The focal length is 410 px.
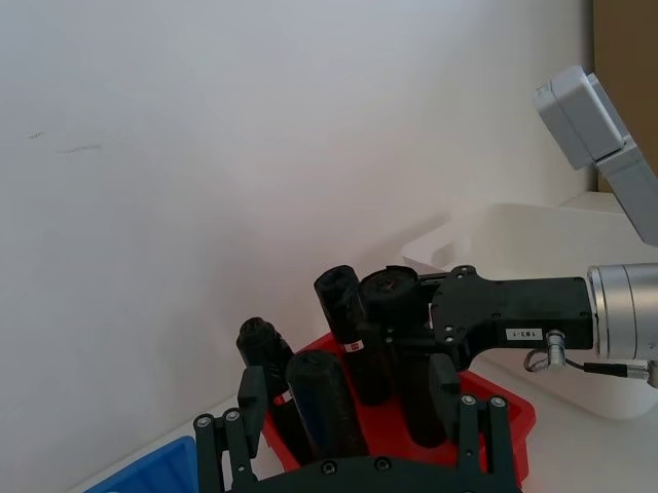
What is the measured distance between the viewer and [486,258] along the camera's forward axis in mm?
619

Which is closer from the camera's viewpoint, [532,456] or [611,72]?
[532,456]

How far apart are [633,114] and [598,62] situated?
0.386 feet

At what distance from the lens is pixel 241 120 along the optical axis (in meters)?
0.485

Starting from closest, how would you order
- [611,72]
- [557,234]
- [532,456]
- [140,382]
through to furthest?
[532,456] → [140,382] → [557,234] → [611,72]

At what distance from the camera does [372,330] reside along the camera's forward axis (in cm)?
28.8

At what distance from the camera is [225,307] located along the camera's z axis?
519 millimetres

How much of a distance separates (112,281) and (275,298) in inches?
7.83

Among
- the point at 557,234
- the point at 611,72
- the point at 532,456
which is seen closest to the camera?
the point at 532,456

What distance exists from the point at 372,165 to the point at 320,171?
3.36 inches

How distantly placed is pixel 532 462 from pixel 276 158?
0.419 metres

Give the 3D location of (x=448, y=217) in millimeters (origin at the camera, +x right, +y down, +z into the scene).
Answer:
(197, -39, 677)

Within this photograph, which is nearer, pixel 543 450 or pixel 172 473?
pixel 543 450

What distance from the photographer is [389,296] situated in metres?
0.281

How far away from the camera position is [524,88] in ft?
2.324

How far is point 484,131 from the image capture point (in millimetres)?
680

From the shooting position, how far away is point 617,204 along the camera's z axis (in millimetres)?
760

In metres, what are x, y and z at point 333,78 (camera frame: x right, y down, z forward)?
(0.004, -0.214, 0.532)

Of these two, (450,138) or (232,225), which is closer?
(232,225)

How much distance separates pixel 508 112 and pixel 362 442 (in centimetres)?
61.3

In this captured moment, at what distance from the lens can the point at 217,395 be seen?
536mm

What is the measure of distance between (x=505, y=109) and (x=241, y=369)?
23.61 inches

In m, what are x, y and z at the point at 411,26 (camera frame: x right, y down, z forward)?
(0.115, -0.307, 0.575)
